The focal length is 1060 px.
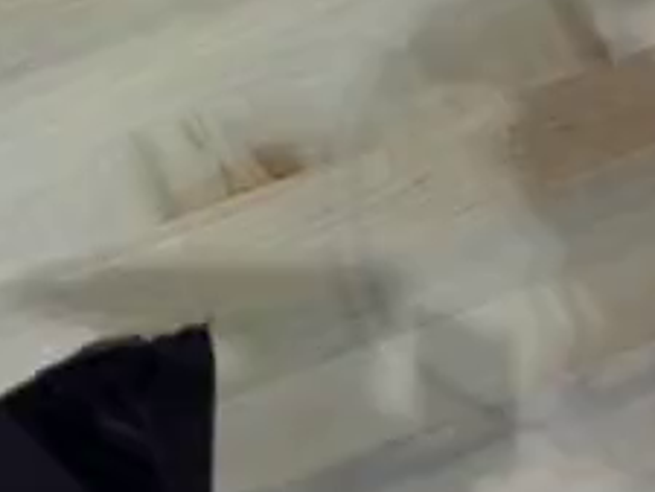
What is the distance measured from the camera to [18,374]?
0.497 m

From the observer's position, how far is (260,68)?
52.7 cm

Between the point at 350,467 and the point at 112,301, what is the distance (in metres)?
0.141

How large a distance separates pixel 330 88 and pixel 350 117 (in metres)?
0.018

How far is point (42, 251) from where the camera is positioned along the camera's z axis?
504 mm

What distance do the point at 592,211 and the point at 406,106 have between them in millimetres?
105

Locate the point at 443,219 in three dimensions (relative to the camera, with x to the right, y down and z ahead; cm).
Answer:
(5.6, -1.3, 53.1)

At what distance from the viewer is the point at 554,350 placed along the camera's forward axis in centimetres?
53.2

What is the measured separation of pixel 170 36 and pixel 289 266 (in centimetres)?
12.8

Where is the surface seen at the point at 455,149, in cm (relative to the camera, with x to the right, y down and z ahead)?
(6.2, -4.7, 53.6)

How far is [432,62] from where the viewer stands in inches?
21.20

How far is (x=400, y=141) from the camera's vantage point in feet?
1.747

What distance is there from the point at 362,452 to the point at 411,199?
0.126 metres

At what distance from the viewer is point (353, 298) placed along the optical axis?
52.2 cm

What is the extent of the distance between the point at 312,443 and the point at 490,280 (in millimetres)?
118

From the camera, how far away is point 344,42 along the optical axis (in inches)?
21.01

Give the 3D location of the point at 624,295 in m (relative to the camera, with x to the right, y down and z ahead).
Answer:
(0.144, 0.025, 0.540)

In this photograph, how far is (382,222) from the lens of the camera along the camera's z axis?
0.527 m
